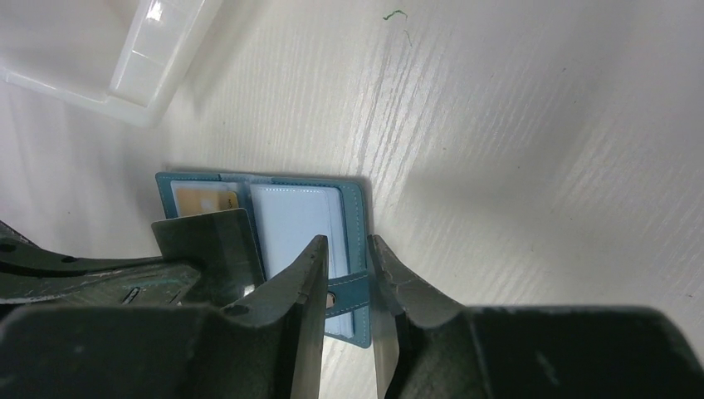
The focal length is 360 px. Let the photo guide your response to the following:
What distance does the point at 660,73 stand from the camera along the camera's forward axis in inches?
4.91

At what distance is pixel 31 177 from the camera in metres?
0.359

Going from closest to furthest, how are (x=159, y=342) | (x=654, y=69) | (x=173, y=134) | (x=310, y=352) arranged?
(x=159, y=342) < (x=310, y=352) < (x=654, y=69) < (x=173, y=134)

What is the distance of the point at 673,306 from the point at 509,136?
9.6 centimetres

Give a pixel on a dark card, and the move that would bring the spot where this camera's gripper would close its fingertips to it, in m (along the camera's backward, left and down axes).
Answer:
(212, 240), offset (-0.064, 0.081, 0.007)

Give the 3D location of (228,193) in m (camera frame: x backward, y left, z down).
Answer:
(-0.224, 0.076, -0.005)

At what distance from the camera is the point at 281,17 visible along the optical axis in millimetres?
182

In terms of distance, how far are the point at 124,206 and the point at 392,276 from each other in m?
0.285

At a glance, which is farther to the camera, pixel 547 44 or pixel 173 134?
pixel 173 134

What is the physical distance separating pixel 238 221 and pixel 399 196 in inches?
3.83

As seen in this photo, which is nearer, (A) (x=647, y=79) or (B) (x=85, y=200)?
(A) (x=647, y=79)

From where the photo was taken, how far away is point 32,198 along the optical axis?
0.372m

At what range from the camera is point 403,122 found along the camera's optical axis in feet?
0.561

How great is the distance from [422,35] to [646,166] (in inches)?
4.02

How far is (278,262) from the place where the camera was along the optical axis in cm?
22.6

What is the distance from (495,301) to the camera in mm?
179

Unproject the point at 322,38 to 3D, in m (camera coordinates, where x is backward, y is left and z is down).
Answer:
(-0.176, 0.014, -0.080)

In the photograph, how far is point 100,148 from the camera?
0.289 meters
